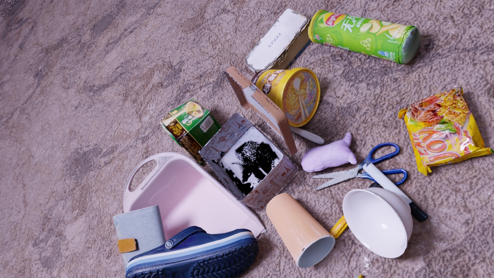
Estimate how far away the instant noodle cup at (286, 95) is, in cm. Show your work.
Endpoints: (252, 82), (319, 82)
Actual span ≈ 14.0 cm
Span in the image = 319 - 252 = 67 px
Focal length ≈ 350 px
Depth = focal length · actual span / span in the image = 350 · 14.0 / 67 = 73.1 cm
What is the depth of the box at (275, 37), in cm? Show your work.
Endpoints: (304, 15), (255, 72)
Actual span ≈ 17.5 cm
Span in the image = √((304 - 255)² + (72 - 15)²) = 75 px
Depth = focal length · actual span / span in the image = 350 · 17.5 / 75 = 81.7 cm
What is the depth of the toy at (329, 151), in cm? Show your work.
Endpoints: (301, 165), (354, 154)
Actual span ≈ 10.4 cm
Span in the image = √((354 - 301)² + (165 - 154)²) = 54 px
Depth = focal length · actual span / span in the image = 350 · 10.4 / 54 = 67.4 cm
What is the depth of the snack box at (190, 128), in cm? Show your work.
Endpoints: (160, 121), (204, 161)
Actual span ≈ 14.2 cm
Span in the image = √((204 - 160)² + (161 - 121)²) = 59 px
Depth = focal length · actual span / span in the image = 350 · 14.2 / 59 = 84.2 cm
